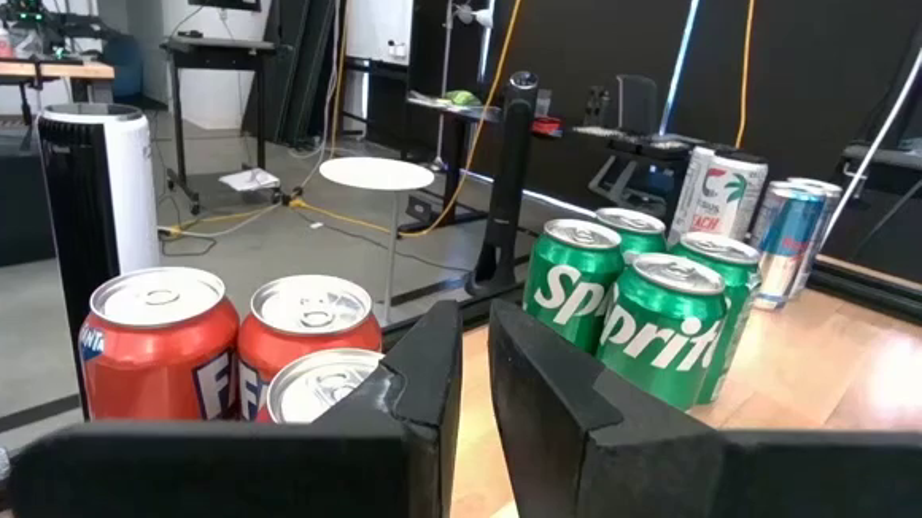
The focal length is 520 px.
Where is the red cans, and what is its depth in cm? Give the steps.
Position in the image: (223, 336)
Edges: (78, 343), (234, 343)
Span in pixels = 234 - 78 = 156 px
Actual span ≈ 6.6 cm
Distance from the camera = focal length * actual span / span in pixels = 520 * 6.6 / 156 = 22.0 cm
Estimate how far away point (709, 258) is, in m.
0.35
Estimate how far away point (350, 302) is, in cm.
24.6
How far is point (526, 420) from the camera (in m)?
0.08
